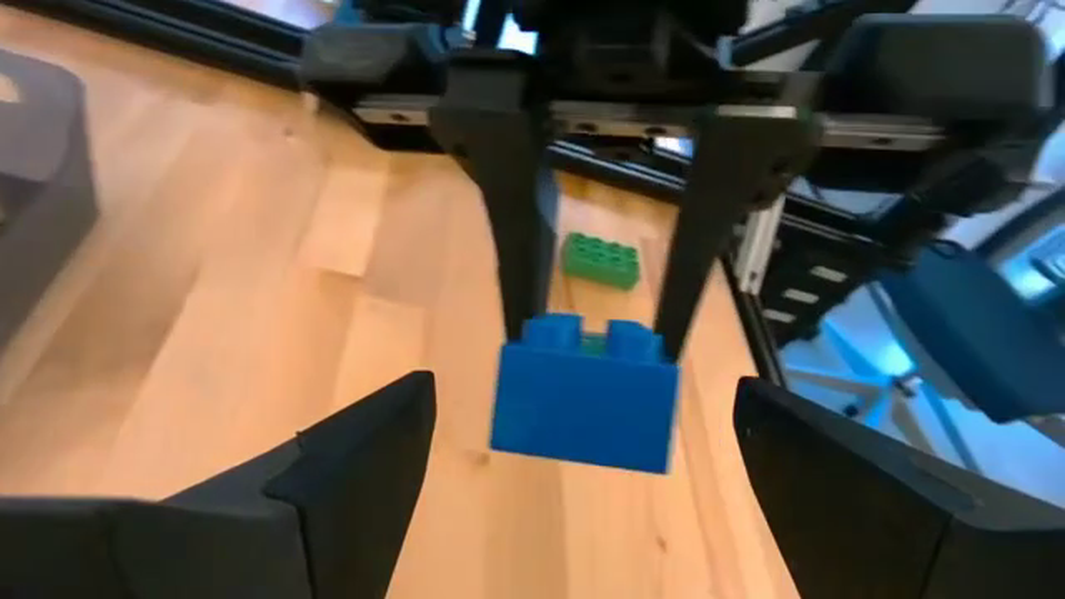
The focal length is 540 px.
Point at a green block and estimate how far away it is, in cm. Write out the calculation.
Pixel: (601, 260)
Edges: (596, 280), (606, 241)
Apparent size = sqrt((606 - 596)^2 + (280 - 241)^2) = 40 px
Actual size: about 3.5 cm
Distance = focal length * actual size / apparent size = 540 * 3.5 / 40 = 47.2 cm
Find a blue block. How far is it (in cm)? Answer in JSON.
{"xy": [568, 405], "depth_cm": 12.8}
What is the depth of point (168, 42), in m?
0.436
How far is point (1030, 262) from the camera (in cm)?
151.6
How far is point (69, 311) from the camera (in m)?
0.290
